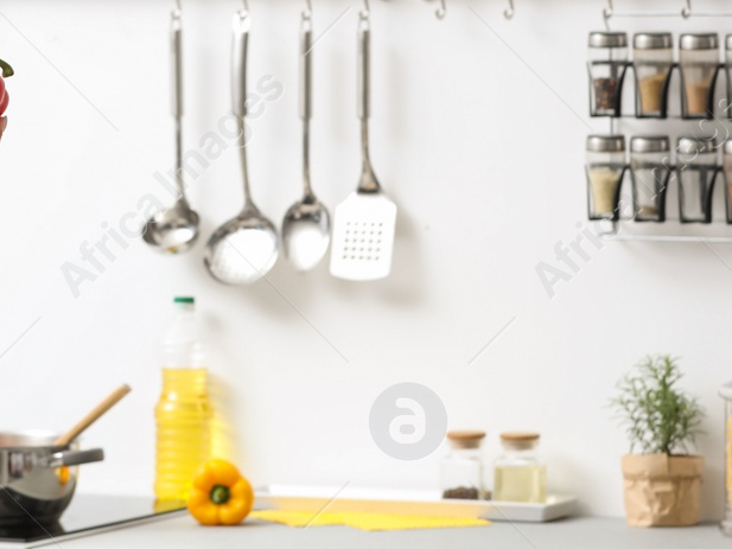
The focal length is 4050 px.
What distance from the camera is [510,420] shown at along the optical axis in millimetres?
5125

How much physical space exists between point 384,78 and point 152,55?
0.37 meters

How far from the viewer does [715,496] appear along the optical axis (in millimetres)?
5001

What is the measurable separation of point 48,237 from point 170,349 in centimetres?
28

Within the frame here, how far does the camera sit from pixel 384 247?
5159mm

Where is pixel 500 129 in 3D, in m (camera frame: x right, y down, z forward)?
(0.17, -0.18, 5.14)

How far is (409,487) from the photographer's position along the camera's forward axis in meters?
5.20

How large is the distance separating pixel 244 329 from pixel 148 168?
0.26 metres

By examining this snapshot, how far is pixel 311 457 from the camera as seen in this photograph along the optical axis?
528 centimetres

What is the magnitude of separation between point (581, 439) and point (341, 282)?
412mm

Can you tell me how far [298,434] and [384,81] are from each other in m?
0.48

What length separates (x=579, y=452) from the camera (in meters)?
5.08

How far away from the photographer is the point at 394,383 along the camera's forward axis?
522cm

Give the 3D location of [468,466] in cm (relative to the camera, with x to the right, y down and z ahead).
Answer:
(13, 24, 507)

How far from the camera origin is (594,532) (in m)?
4.78

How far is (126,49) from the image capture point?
5.44m

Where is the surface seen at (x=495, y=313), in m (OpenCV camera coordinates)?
(0.16, 0.05, 5.13)

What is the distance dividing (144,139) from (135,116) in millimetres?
34
